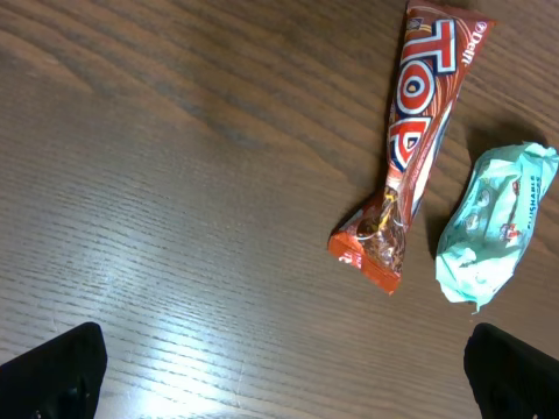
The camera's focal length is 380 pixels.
> how far do the fingers have to go forward to get to the teal packet
(Unit: cm) Roughly is fine. Answer in JSON.
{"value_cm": 14}
> In the approach direction, what's the distance between the fingertips and the snack bag at [446, 29]? (Unit: cm) Roughly is fine. Answer in JSON.
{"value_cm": 17}
> Relative to where the hand is now, is the teal packet left or right? Answer in JSON.
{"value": "right"}
> How far apart sideways are the gripper tips and the snack bag at [446, 29], and in what direction? (Unit: cm) Roughly is fine. Answer in JSON. Use signs: + is right.
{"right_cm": 9}
> To aim straight at the snack bag at [446, 29], how far up or down in the tool frame should the gripper travel? (Unit: cm) Roughly is fine. Answer in JSON. Count down as positive.
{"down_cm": -7}
